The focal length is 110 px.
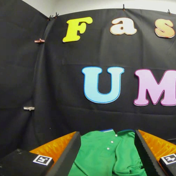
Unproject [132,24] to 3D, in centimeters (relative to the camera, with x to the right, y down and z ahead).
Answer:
(37.2, -65.9, 81.5)

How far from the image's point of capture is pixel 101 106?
88.3 centimetres

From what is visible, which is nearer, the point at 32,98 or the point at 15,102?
the point at 15,102

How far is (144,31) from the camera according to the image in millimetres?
784

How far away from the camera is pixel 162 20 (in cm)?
71.9

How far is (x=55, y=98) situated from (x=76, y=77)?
28.5cm

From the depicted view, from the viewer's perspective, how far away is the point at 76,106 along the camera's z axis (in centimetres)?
94.2

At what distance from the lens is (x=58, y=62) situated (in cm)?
98.6

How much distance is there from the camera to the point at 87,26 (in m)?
0.925

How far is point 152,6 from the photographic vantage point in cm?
74.6

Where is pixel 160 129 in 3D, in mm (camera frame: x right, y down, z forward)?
(562, 399, 722)

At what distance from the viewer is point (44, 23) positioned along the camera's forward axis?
3.228 feet

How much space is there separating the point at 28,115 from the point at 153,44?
4.322ft

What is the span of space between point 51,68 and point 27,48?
325mm

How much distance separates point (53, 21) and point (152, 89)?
127.5 centimetres

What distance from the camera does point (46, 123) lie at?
1001mm

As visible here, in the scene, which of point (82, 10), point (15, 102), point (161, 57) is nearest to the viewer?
point (161, 57)

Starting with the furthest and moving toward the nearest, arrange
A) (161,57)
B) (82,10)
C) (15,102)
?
1. (82,10)
2. (15,102)
3. (161,57)

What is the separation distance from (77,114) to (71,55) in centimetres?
57.7

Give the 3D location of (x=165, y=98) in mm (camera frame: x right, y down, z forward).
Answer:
(581, 96, 724)

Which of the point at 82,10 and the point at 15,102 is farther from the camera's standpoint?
the point at 82,10

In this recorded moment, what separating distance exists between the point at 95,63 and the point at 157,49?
1.746 feet
